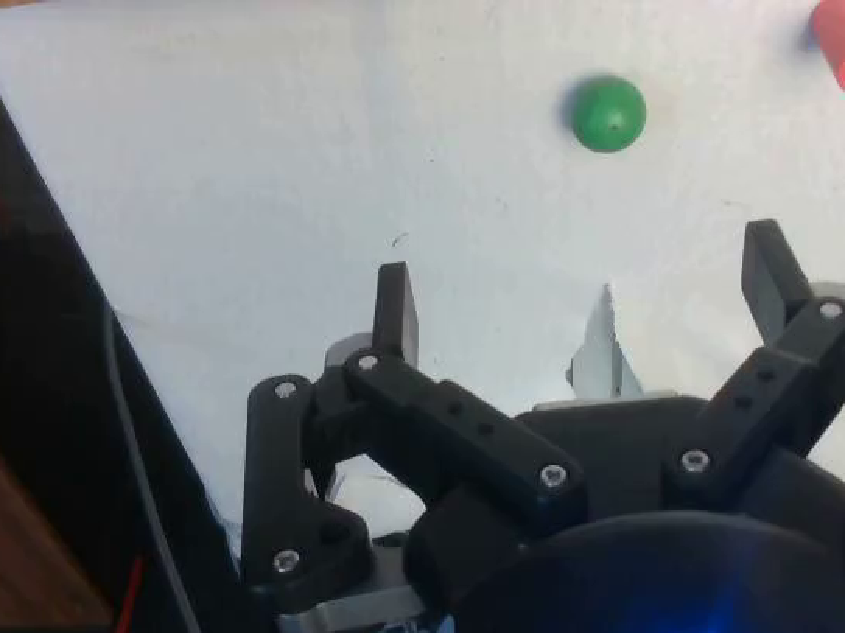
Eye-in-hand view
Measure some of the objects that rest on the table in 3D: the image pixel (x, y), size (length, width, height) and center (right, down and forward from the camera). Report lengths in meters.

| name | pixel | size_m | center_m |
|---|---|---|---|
| green ball | [609, 112] | [0.040, 0.034, 0.039] | [0.109, -0.125, 0.571] |

